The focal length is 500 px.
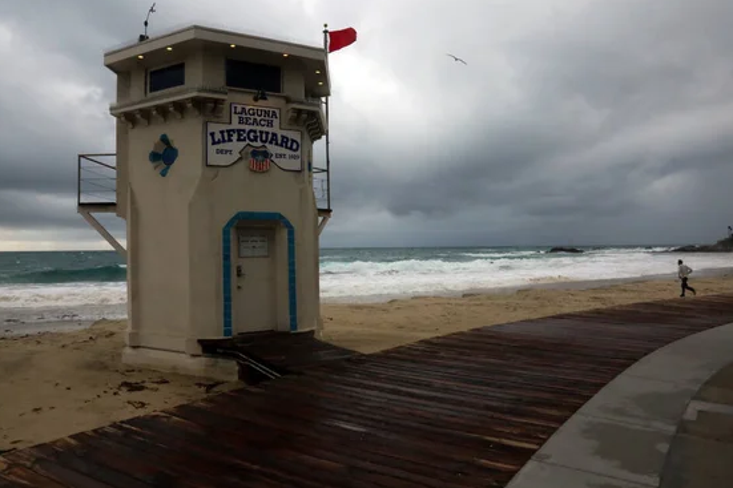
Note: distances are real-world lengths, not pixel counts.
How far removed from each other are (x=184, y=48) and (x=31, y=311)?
19.7 meters

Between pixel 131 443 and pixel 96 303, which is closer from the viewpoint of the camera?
pixel 131 443

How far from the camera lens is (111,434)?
4.29 meters

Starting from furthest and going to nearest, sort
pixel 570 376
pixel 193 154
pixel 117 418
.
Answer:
pixel 193 154
pixel 117 418
pixel 570 376

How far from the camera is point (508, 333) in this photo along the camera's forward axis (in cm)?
947

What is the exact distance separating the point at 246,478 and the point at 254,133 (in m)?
7.27

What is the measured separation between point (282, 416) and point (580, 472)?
2621 mm

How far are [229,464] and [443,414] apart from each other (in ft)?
6.87

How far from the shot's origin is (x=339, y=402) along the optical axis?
5262mm

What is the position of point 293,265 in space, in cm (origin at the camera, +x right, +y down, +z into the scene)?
(-147, 43, 1005)

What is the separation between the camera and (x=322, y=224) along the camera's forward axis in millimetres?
11610

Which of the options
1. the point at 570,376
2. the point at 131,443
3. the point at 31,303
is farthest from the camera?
the point at 31,303

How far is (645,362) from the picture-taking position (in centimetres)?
687

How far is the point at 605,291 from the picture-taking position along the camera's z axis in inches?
1033

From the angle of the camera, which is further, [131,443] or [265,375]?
[265,375]

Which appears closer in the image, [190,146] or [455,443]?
[455,443]

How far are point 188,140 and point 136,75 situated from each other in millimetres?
2058

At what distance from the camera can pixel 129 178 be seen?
10.1 m

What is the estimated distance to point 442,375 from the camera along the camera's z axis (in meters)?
6.34

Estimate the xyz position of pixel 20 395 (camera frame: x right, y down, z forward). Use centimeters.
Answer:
(-621, 272, 893)

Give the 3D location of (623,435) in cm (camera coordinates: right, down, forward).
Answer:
(213, 159, 420)

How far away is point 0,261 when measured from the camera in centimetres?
7832

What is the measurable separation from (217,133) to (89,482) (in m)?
7.01
